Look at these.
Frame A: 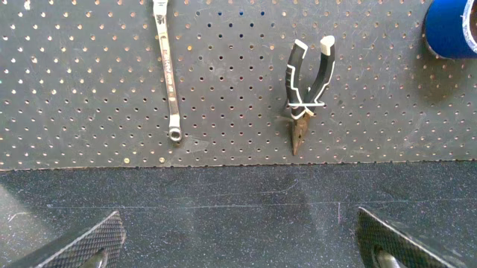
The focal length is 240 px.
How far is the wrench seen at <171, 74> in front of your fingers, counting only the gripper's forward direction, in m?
0.231 meters
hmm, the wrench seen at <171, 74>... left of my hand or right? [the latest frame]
left
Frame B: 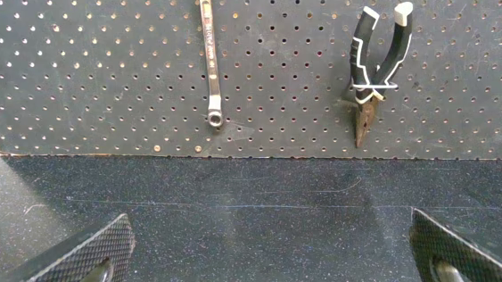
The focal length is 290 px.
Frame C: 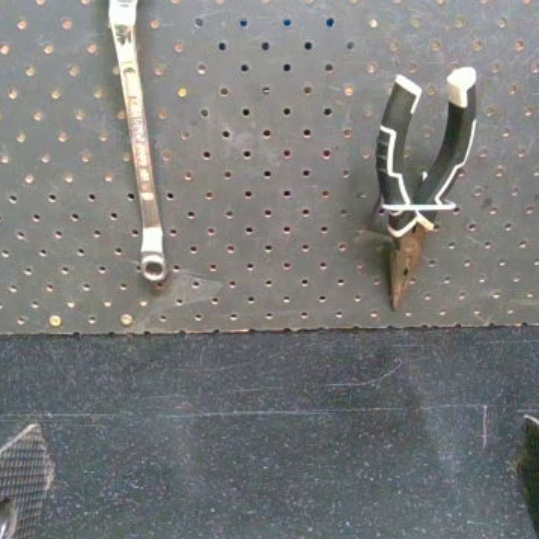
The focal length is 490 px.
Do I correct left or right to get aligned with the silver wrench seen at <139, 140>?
left
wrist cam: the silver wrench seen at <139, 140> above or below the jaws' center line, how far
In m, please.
up: 0.011 meters
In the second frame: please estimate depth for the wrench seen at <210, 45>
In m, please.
0.302 meters
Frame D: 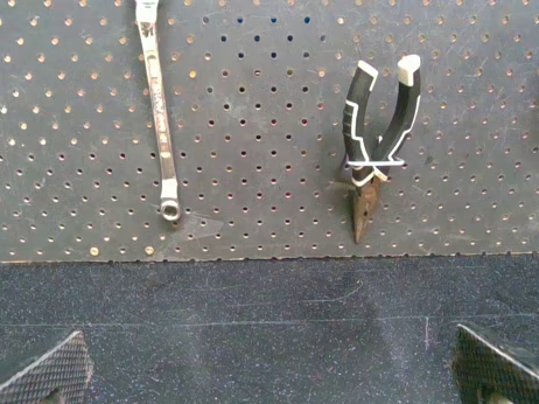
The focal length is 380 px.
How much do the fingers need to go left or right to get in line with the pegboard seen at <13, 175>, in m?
left: 0.233 meters
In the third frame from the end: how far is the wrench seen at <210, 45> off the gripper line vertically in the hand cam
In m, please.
up: 0.011 meters
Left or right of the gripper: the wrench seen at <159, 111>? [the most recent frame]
left
